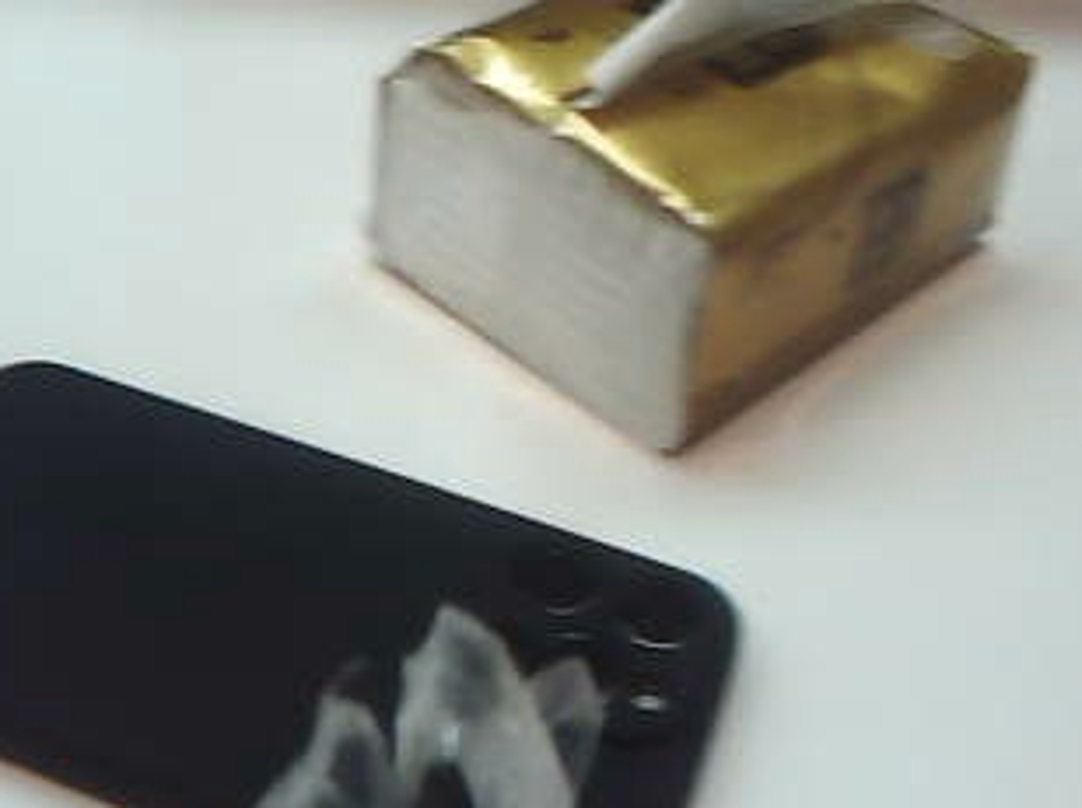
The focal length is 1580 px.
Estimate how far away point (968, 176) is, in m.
0.389
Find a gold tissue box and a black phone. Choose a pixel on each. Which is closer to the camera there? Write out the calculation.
Gold tissue box: pixel (677, 239), depth ≈ 31.4 cm
Black phone: pixel (110, 585), depth ≈ 27.9 cm
Depths: 27.9 < 31.4
Closer to the camera: black phone
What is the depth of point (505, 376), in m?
0.355
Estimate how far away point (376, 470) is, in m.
0.309
